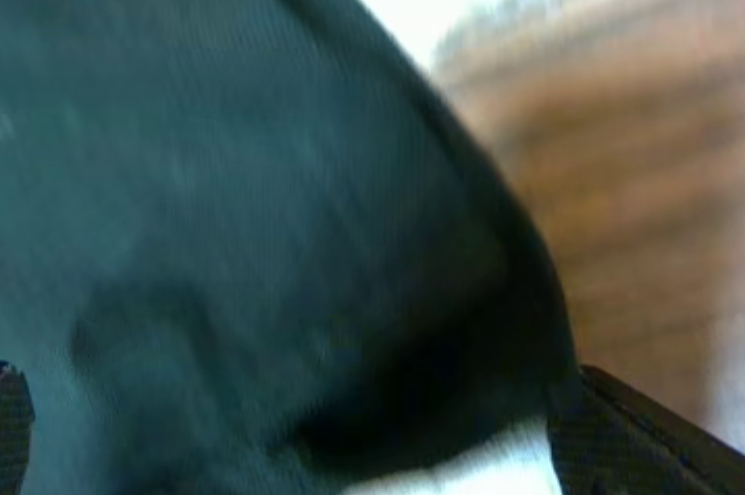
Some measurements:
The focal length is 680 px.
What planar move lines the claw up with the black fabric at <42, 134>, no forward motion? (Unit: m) For the TCP to aim directly at the black fabric at <42, 134>, the required in-plane correction is 0.043 metres left and 0.026 metres up.
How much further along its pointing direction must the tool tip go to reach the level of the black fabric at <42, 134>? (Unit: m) Looking down the gripper's axis, the fingertips are behind the black fabric at <42, 134> by 0.035 metres.
